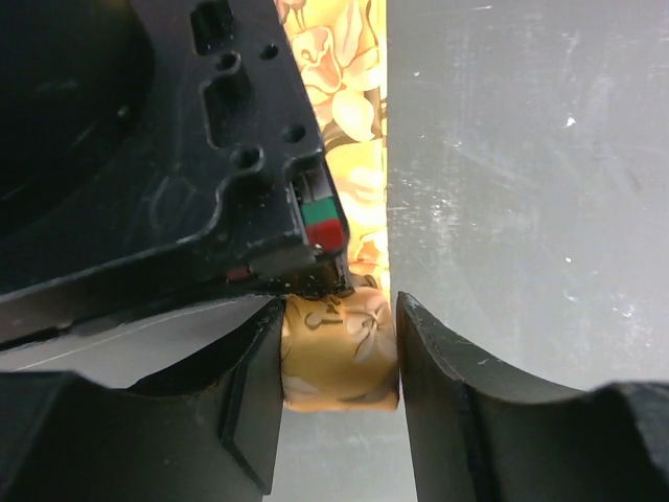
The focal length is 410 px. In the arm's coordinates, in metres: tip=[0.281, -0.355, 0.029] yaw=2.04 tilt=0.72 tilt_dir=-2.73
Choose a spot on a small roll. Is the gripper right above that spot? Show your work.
Small roll: pixel (338, 339)
Where the gripper would land: (342, 304)
Gap right in the image ≈ -0.003 m
Gap up in the image ≈ -0.005 m
Image right, in the arm's axes = (cos(yaw), sin(yaw)) = (cos(2.04), sin(2.04)) = (-0.452, 0.892)
Image up, in the arm's axes = (-sin(yaw), cos(yaw)) = (-0.892, -0.452)
Move = gap right · image right + gap up · image up = -0.003 · (-0.452, 0.892) + (-0.005) · (-0.892, -0.452) = (0.006, 0.000) m
Goal = tip + move = (0.281, -0.355) + (0.006, 0.000) = (0.287, -0.355) m
Length of the move = √(0.006² + 0.000²) = 0.006 m
Lined up (within 0.02 m)? 0.006 < 0.02, so yes
